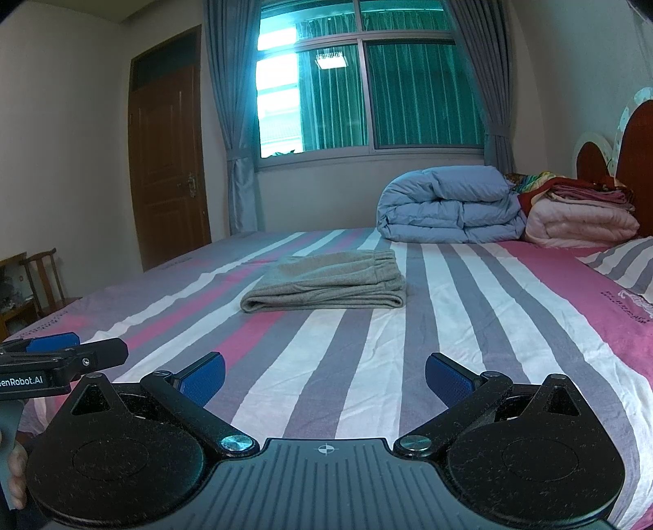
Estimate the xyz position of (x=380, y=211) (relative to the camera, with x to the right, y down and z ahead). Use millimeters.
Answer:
(190, -248, 1068)

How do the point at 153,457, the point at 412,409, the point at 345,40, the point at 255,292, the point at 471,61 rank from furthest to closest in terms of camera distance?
the point at 345,40, the point at 471,61, the point at 255,292, the point at 412,409, the point at 153,457

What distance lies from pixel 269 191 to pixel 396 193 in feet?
3.981

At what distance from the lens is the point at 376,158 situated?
185.8 centimetres

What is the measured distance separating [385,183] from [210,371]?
1.935 m

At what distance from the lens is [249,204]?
195.8 cm

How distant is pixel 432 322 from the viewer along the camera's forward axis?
446mm

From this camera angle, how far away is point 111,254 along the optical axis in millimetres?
2135

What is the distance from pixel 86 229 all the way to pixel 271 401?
8.273 ft

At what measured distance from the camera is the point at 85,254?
6.175 ft

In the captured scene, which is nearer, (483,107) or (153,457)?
(153,457)

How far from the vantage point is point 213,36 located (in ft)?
5.280

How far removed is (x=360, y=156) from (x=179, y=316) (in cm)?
167.3

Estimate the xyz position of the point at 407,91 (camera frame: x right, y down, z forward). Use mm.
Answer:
(551, -1298, 1751)

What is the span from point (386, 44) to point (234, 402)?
7.675ft

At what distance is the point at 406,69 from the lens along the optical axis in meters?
1.703

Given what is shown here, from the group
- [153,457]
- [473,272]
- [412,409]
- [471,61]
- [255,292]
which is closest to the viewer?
[153,457]

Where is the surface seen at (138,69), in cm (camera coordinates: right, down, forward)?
(-173.1, -192.4, 186.9)

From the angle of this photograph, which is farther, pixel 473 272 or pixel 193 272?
pixel 193 272

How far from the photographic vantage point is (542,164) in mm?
1593

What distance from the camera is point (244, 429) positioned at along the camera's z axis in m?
0.258

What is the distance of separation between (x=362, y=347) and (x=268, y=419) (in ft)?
0.553

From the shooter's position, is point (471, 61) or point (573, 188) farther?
point (471, 61)
